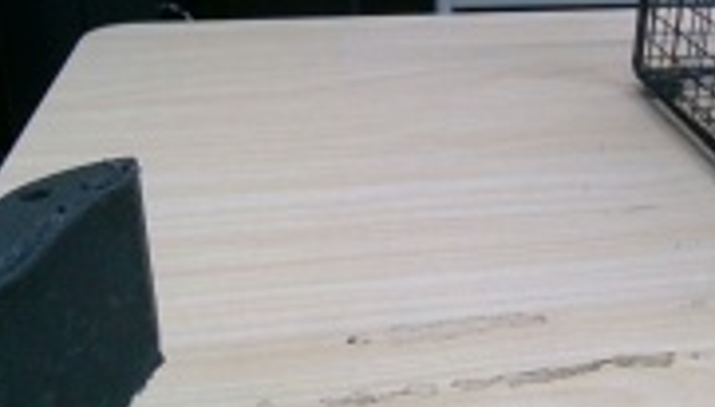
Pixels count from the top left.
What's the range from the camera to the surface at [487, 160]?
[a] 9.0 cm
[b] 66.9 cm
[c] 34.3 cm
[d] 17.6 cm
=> [c]
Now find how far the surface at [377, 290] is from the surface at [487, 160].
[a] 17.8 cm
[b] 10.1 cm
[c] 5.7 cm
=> [b]
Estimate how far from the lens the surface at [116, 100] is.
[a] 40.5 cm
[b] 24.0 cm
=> [a]
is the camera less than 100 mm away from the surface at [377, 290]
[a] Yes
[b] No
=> [b]
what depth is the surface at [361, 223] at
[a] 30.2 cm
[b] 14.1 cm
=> [a]
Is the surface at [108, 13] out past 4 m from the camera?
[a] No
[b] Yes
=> [a]
